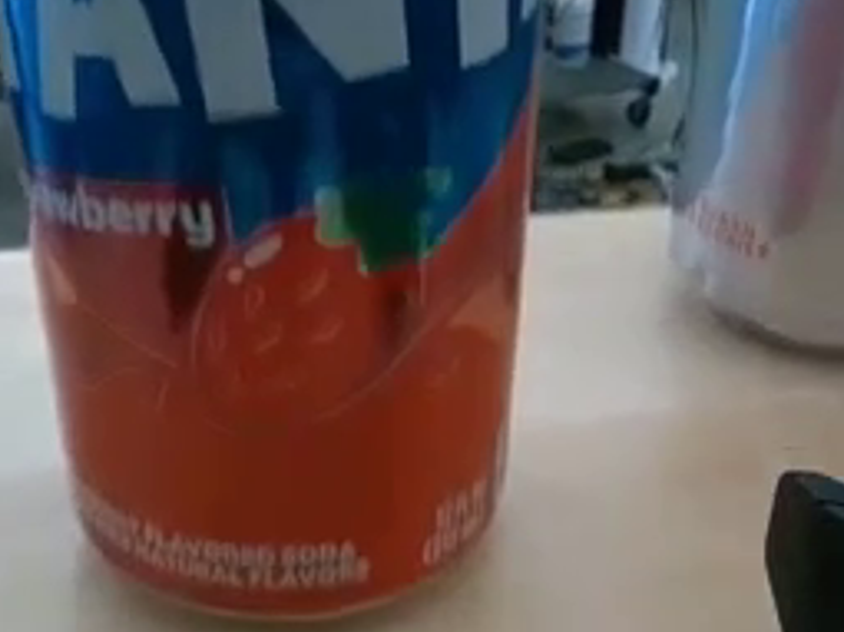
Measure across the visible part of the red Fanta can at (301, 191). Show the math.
Actual size ≈ 5.9 cm
Opposite edges: (31, 191), (531, 191)
Size in the image = 531 - 31 = 500 px
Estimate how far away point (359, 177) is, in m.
0.115
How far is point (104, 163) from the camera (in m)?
0.117
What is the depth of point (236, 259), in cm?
11.8
